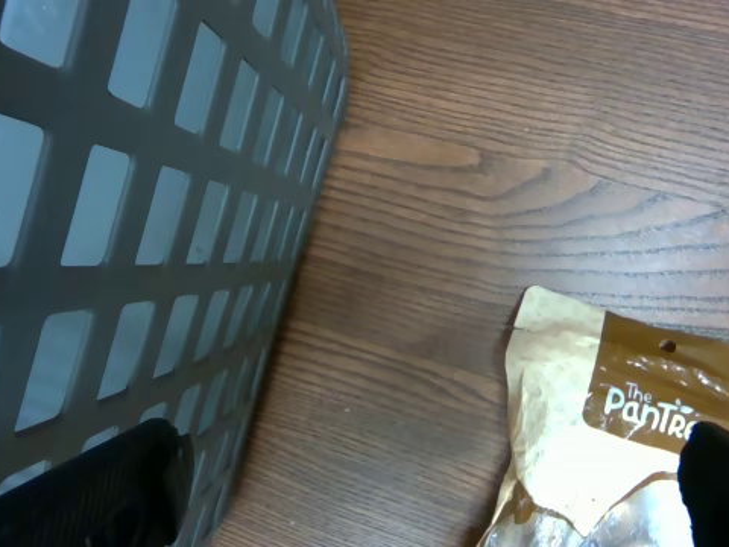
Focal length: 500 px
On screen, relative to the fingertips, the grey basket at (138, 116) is higher.
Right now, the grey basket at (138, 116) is 96 millimetres from the gripper tips.
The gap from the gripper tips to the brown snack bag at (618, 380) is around 177 millimetres.
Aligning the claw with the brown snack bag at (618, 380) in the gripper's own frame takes 98 millimetres to the right and 81 millimetres down.
